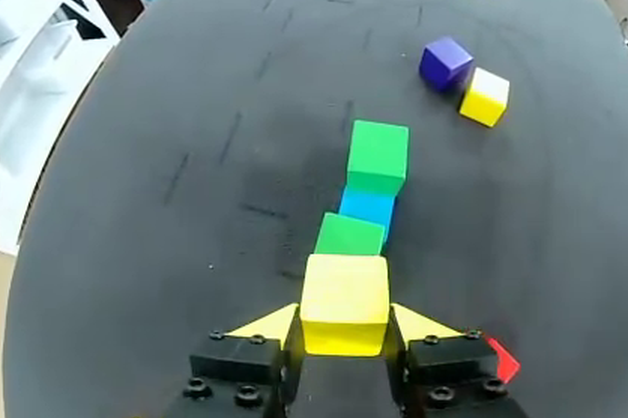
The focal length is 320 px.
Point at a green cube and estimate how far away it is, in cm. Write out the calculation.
Position in the image: (377, 167)
Opposite edges: (374, 192), (383, 123)
Size in pixels = sqrt((383 - 374)**2 + (192 - 123)**2) = 70 px
True size ~ 3.7 cm
Depth = focal length * true size / size in pixels = 320 * 3.7 / 70 = 16.9 cm
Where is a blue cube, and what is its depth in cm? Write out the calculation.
Position in the image: (364, 205)
Opposite edges: (341, 209), (391, 219)
Size in pixels = sqrt((391 - 341)**2 + (219 - 209)**2) = 51 px
True size ~ 3.0 cm
Depth = focal length * true size / size in pixels = 320 * 3.0 / 51 = 18.8 cm
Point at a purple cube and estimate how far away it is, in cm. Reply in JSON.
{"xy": [443, 65], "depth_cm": 22.6}
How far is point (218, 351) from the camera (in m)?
0.07
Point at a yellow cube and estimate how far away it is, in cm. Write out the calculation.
Position in the image: (344, 308)
Opposite edges: (301, 303), (388, 307)
Size in pixels = sqrt((388 - 301)**2 + (307 - 303)**2) = 87 px
True size ~ 3.0 cm
Depth = focal length * true size / size in pixels = 320 * 3.0 / 87 = 11.0 cm
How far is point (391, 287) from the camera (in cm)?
19.5
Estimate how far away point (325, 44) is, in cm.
27.0
